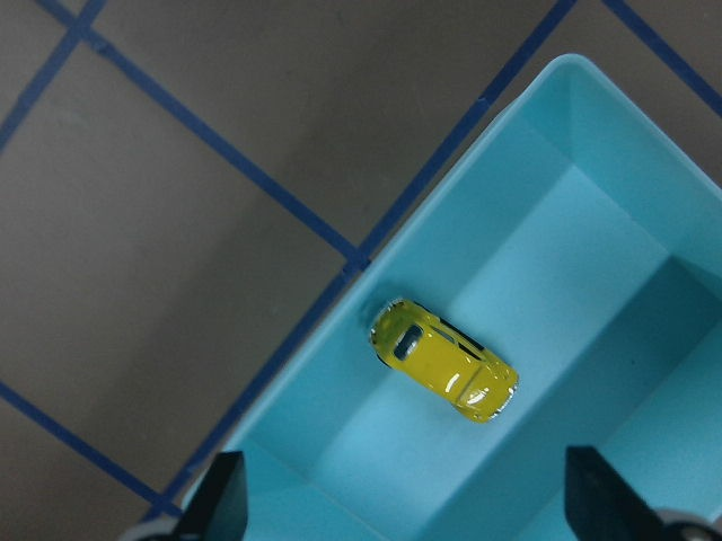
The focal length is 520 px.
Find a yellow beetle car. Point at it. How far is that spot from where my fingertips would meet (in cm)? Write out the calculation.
Where the fingertips would meet: at (401, 459), depth ≈ 16.0 cm
Yellow beetle car: at (420, 344), depth ≈ 34.5 cm
Ahead = object depth - fingertip depth = 34.5 - 16.0 = 18.5 cm
Right of the fingertips ≈ 2.6 cm
Down from the fingertips ≈ -0.9 cm
Total distance = √(ahead² + right² + down²) = √(18.5² + 2.6² + (-0.9)²) = 18.7 cm
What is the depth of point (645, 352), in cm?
38.7
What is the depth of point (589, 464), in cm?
13.2
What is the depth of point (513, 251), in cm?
37.7
